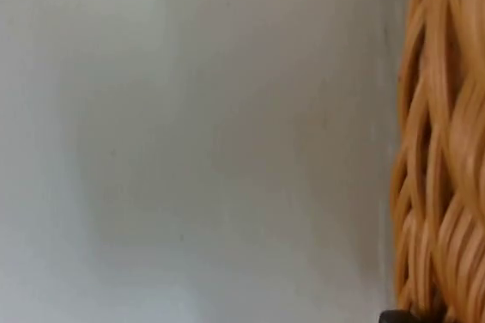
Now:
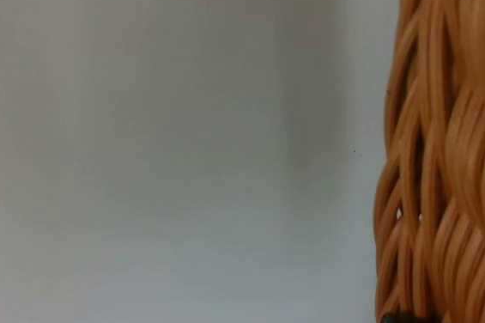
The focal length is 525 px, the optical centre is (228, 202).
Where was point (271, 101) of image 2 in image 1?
out of view
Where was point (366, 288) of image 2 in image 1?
out of view
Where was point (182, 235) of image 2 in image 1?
out of view
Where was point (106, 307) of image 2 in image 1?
out of view
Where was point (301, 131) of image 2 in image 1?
out of view
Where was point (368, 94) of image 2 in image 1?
out of view
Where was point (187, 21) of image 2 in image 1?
out of view
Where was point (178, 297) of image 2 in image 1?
out of view
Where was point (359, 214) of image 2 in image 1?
out of view
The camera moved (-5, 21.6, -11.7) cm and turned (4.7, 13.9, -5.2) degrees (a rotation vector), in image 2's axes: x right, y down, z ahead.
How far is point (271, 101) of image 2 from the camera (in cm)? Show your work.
Same point in image 1: out of view, so can't triangulate
Depth ~ 28.1 cm
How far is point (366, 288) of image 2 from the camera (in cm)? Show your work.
Same point in image 1: out of view, so can't triangulate
Depth ~ 34.0 cm
